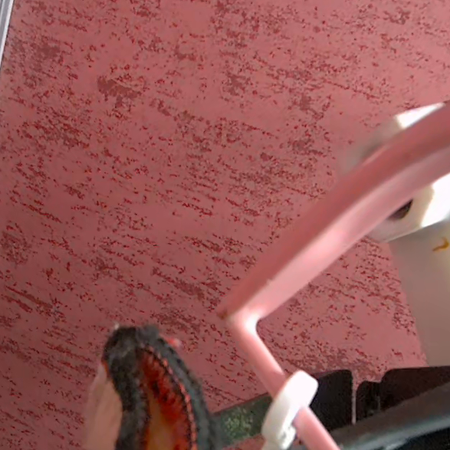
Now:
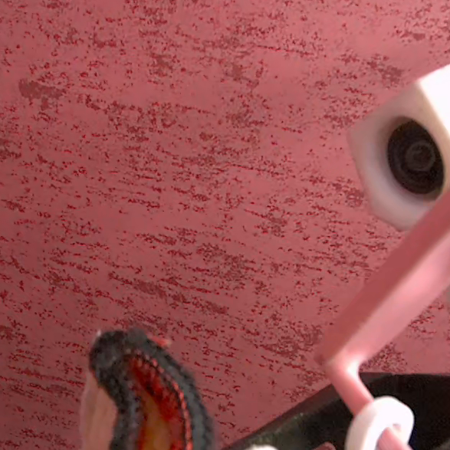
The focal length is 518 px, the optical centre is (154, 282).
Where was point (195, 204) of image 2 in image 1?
[245, 217]
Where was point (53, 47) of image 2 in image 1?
[135, 52]
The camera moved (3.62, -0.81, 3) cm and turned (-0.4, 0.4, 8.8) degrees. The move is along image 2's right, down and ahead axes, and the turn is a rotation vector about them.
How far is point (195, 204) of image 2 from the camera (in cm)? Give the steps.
Same point in image 1: (245, 217)
Lens distortion: small, but non-square pixels can throw off triangulation
Depth by eye ≈ 45.3 cm
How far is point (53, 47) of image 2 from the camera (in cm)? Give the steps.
Same point in image 1: (135, 52)
Lens distortion: small, but non-square pixels can throw off triangulation
Depth by eye ≈ 44.4 cm
